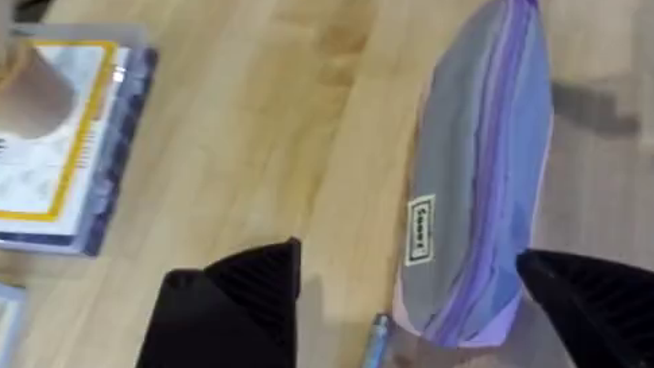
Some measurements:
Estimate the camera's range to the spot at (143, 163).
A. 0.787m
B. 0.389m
B
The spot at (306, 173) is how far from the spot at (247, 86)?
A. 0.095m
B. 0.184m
A
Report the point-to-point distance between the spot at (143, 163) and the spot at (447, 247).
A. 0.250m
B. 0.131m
A
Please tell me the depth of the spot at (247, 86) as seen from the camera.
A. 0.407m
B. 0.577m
A
